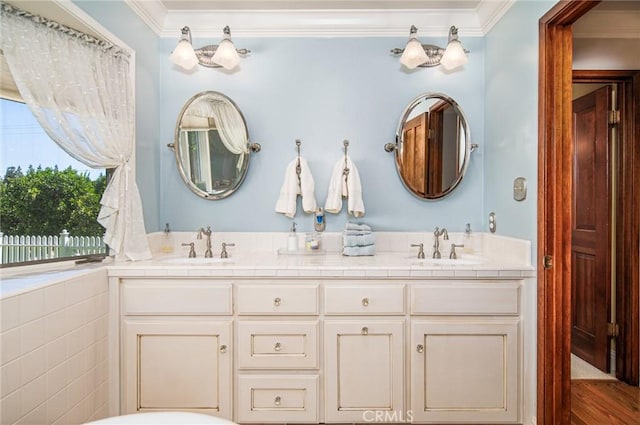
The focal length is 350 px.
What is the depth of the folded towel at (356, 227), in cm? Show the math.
Endpoints: (344, 226), (371, 229)
Actual size: about 16.4 cm
Apparent size = sqrt((371 - 344)^2 + (229 - 226)^2) = 27 px
Depth = focal length * actual size / apparent size = 350 * 16.4 / 27 = 212.6 cm
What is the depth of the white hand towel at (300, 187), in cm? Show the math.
Endpoints: (293, 159), (293, 217)
Actual size: about 37.8 cm
Apparent size = 217 - 159 = 58 px
Depth = focal length * actual size / apparent size = 350 * 37.8 / 58 = 228.1 cm
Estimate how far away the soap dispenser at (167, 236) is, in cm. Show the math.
Endpoints: (166, 222), (166, 253)
Actual size: about 20.2 cm
Apparent size = 253 - 222 = 31 px
Depth = focal length * actual size / apparent size = 350 * 20.2 / 31 = 228.1 cm
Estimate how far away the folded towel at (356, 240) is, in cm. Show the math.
Endpoints: (342, 240), (375, 239)
Actual size: about 19.5 cm
Apparent size = sqrt((375 - 342)^2 + (240 - 239)^2) = 33 px
Depth = focal length * actual size / apparent size = 350 * 19.5 / 33 = 206.8 cm
